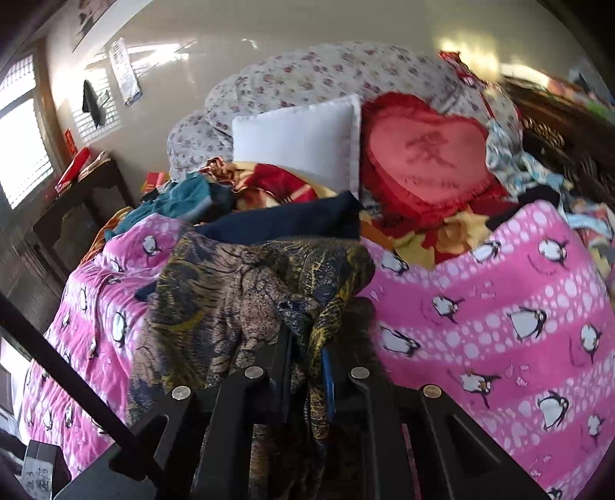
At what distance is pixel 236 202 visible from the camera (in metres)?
0.594

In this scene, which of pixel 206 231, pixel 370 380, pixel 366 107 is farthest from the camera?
pixel 366 107

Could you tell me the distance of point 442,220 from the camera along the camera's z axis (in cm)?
43.6

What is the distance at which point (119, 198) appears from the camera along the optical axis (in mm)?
1443

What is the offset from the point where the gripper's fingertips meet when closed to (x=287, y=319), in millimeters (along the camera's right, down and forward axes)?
(-8, -13, -27)

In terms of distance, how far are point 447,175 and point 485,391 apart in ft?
1.466

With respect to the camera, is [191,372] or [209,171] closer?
[191,372]

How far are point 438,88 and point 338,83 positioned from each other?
301 mm

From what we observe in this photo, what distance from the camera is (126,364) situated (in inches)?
9.12

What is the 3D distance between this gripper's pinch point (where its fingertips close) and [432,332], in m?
0.226

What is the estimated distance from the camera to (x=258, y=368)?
0.076m

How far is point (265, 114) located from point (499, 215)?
2.221ft

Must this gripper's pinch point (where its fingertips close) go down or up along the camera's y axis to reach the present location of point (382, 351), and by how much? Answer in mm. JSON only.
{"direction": "down", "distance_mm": 57}

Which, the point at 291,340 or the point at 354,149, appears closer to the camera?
the point at 291,340

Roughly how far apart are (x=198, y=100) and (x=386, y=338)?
1.293m

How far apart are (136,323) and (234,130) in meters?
0.660

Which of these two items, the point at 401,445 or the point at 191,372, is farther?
the point at 191,372

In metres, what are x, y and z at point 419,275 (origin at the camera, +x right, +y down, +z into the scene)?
(0.183, 0.016, 0.339)

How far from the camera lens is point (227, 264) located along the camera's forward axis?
14.7 cm

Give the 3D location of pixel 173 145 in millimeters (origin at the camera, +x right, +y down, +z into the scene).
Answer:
(-526, -486, 768)

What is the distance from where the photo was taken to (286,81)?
0.567m

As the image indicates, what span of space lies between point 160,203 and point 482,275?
79.6cm

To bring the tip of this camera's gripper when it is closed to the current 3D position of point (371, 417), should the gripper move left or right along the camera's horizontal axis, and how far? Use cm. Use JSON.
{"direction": "right", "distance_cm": 1.8}

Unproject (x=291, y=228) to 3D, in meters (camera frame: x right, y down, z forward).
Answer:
(-0.015, -0.048, 0.311)

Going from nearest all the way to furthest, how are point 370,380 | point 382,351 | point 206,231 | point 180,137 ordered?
point 370,380 → point 382,351 → point 206,231 → point 180,137

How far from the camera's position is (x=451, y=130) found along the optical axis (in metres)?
0.432

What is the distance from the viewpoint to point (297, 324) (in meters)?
0.099
